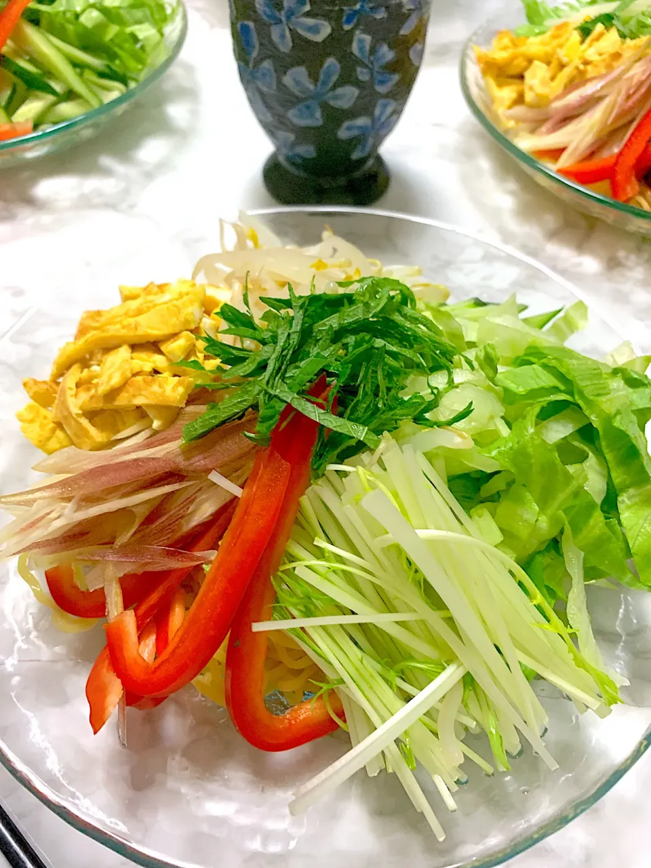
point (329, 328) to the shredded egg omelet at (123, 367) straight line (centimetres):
7
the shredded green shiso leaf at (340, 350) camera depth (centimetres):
31
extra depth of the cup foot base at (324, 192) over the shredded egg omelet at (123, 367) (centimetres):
13
